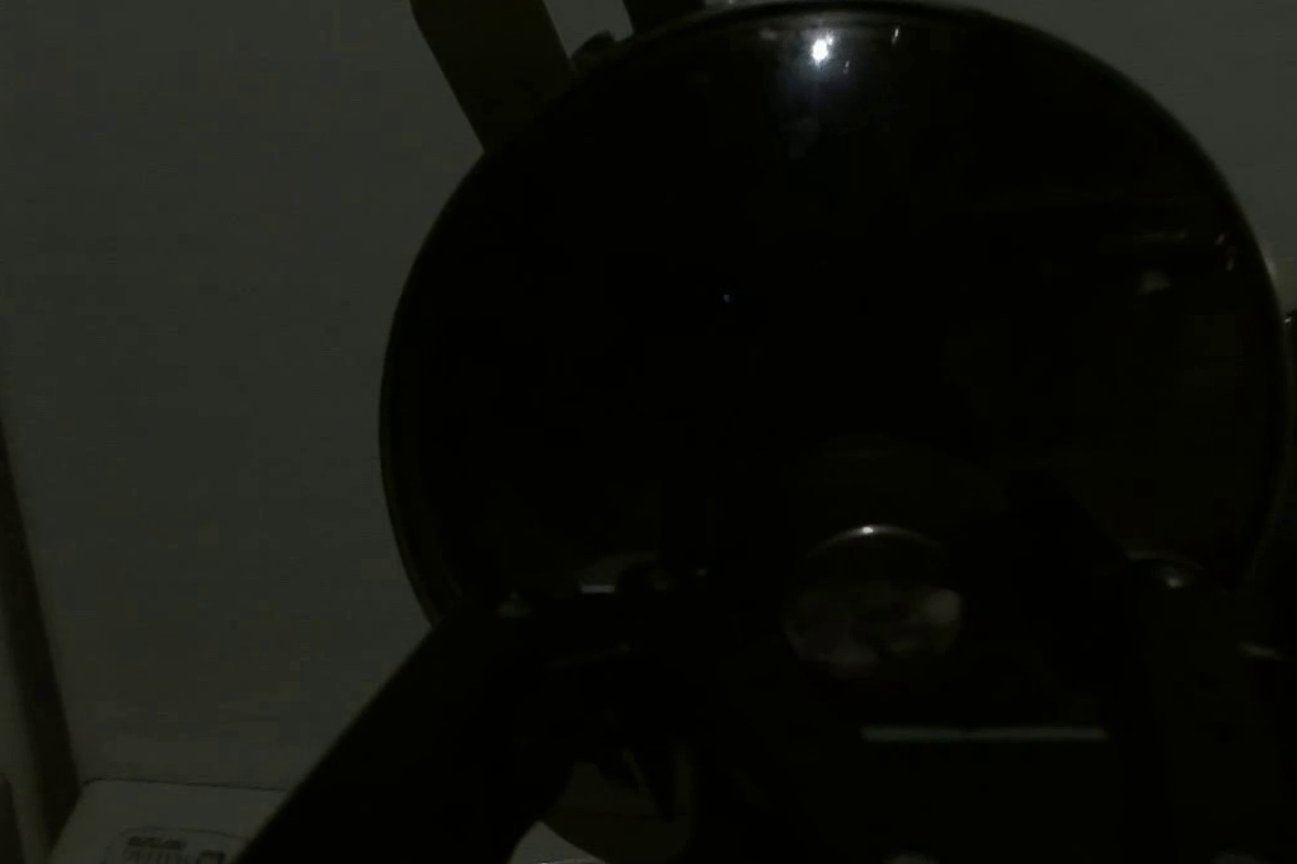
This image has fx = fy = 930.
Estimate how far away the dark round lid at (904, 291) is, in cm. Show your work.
True size: about 17.4 cm
Edges: (397, 314), (1268, 275)
Size in pixels = sqrt((1268 - 397)^2 + (314 - 275)^2) = 872 px
Depth = focal length * true size / size in pixels = 930 * 17.4 / 872 = 18.6 cm
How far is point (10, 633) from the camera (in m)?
0.371
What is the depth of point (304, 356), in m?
0.323
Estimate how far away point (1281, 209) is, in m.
0.294
